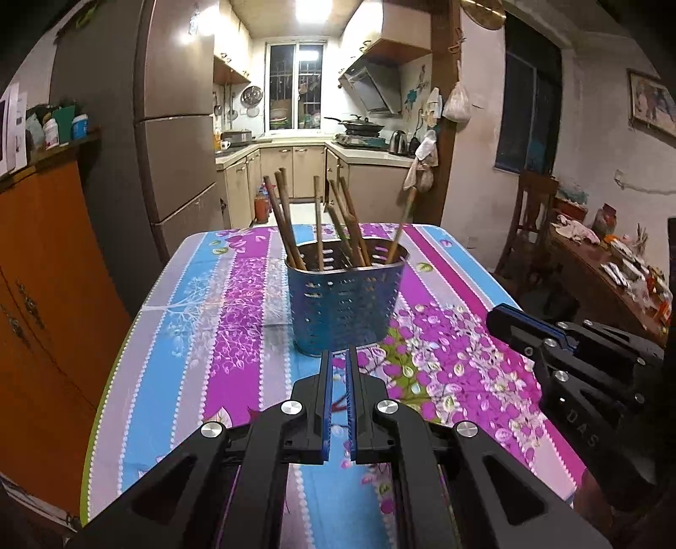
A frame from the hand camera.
the surface at (x=441, y=235) distance from viewpoint:
721 mm
camera-to-surface at (x=224, y=409) distance:
280 mm
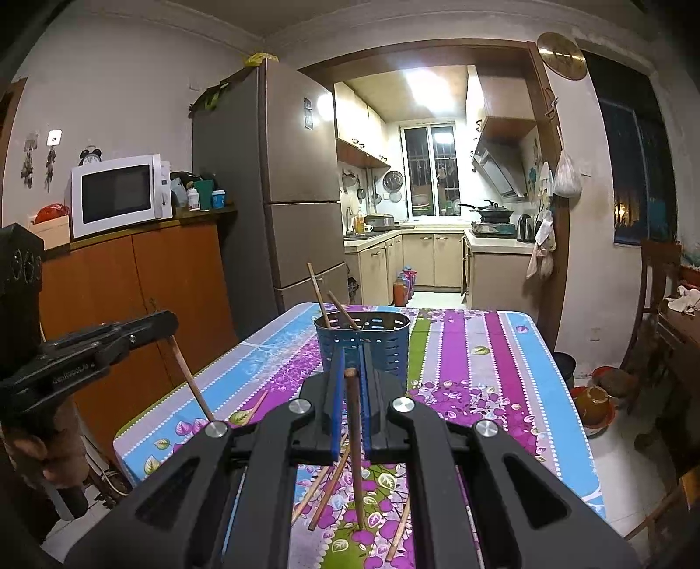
the surface at (x=377, y=297) distance from viewpoint:
2430 mm
camera-to-surface at (x=352, y=147) distance:
2248 mm
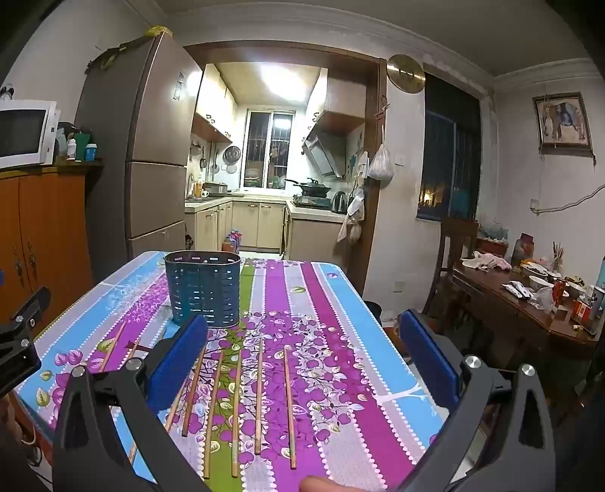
the surface at (x=193, y=294) distance from viewpoint:
399 mm
camera-to-surface at (x=357, y=265) distance:
1857 mm
